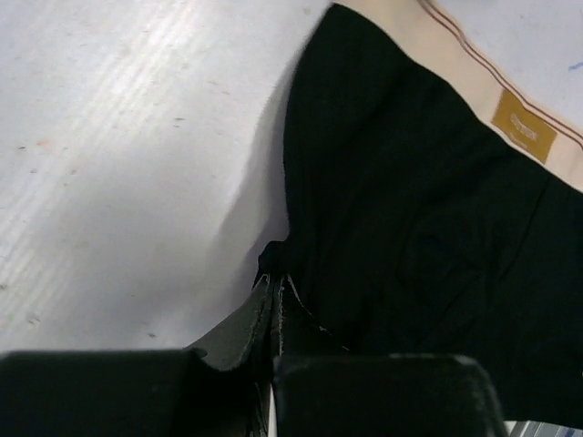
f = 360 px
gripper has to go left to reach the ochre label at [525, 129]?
No
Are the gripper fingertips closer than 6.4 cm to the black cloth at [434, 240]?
No
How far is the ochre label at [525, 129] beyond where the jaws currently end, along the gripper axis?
Approximately 0.114 m
